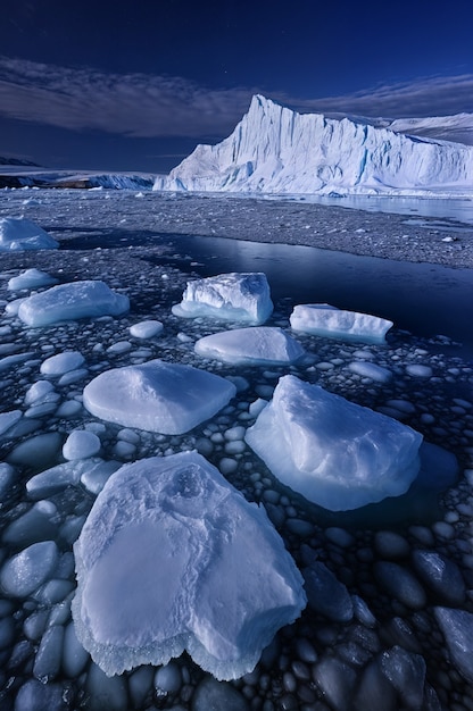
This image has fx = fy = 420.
Let me know whether the snow-covered ice block near (x=181, y=570) exceeds 0.8 meters in width.
yes

Distance of the snow-covered ice block near (x=181, y=570) from the lens?
2.05 meters

